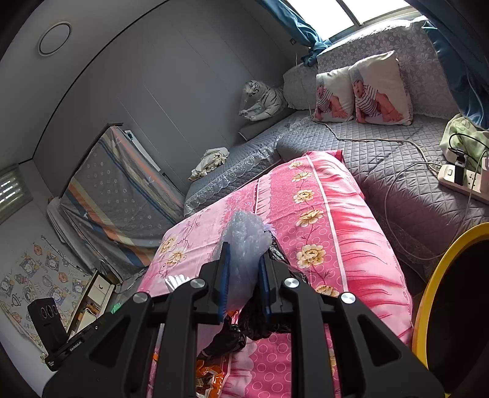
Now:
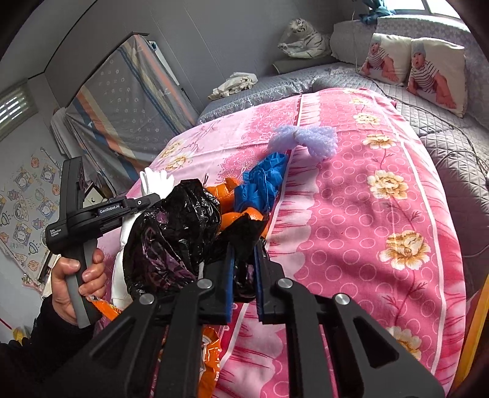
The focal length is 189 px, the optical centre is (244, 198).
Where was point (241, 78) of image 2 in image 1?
[214, 154]
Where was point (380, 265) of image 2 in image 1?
hidden
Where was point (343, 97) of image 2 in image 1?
[288, 175]
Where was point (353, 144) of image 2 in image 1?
[290, 227]
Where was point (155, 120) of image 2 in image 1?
[146, 208]
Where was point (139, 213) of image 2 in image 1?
hidden
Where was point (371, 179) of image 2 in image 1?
[299, 255]
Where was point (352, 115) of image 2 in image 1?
[292, 195]
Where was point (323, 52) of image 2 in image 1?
[280, 107]
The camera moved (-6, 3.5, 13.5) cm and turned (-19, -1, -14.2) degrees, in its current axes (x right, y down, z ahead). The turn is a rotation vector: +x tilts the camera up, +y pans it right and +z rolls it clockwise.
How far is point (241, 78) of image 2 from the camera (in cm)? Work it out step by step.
Same point in image 1: (214, 154)
Lens distortion: too large to triangulate
Depth by eye ≈ 154.3 cm
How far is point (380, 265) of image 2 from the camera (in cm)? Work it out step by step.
Same point in image 1: hidden, so can't triangulate
Depth by eye ≈ 11.2 cm
